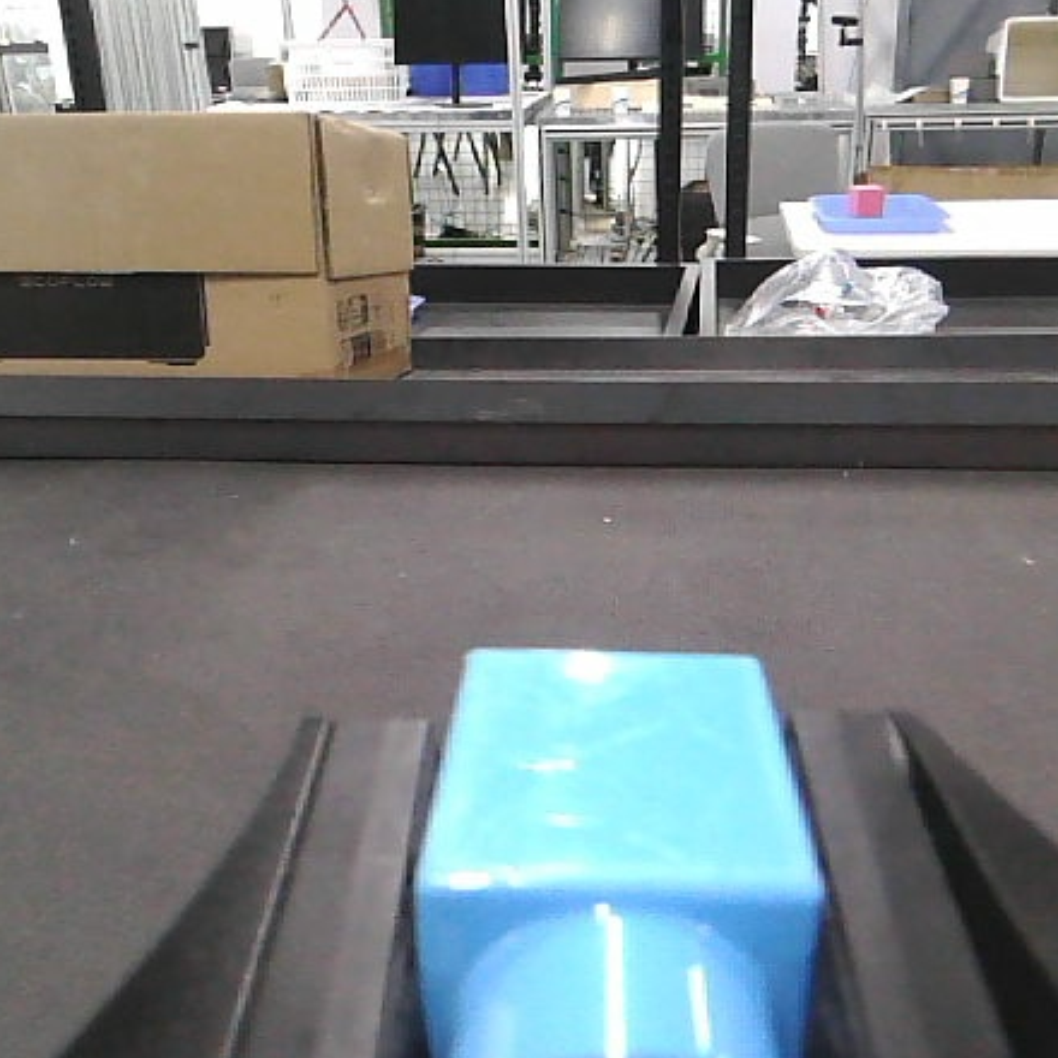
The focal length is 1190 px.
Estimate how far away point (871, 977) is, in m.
0.080
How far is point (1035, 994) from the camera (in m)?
0.075
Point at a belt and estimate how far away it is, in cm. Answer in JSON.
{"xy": [126, 640], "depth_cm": 74.2}
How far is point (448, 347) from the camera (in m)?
1.298
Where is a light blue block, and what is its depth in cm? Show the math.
Pixel: (616, 835)
Edge pixels: (417, 872), (825, 872)
Size in the image = 825 - 417 = 408 px
Real size: about 2.9 cm
Depth = focal length * real size / size in the image = 1190 * 2.9 / 408 = 8.5 cm
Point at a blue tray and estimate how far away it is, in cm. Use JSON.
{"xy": [881, 212], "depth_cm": 218.5}
